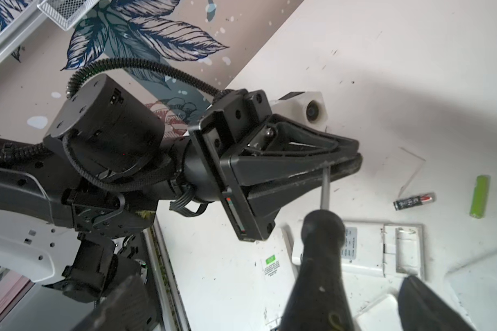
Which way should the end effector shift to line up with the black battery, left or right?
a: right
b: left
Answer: a
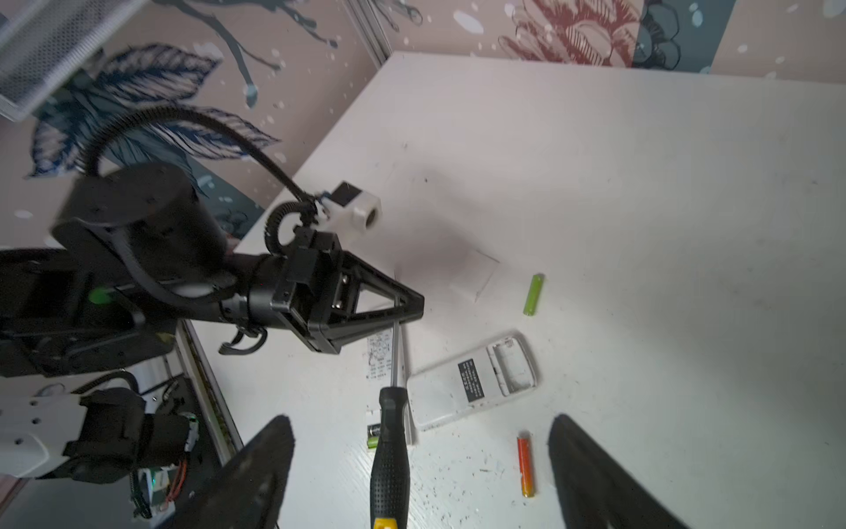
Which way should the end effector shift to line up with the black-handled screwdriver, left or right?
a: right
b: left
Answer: b
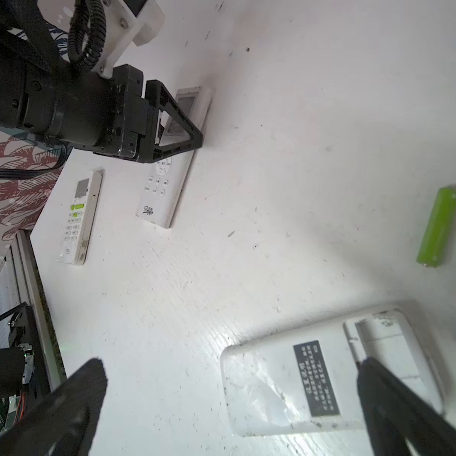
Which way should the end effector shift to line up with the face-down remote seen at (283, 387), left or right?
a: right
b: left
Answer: a
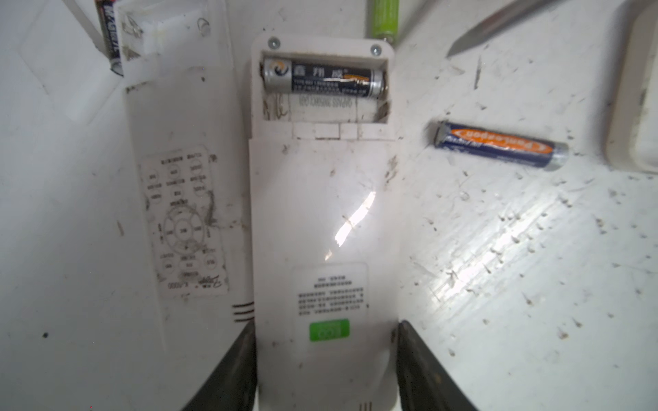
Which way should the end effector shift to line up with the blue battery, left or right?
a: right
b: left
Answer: a
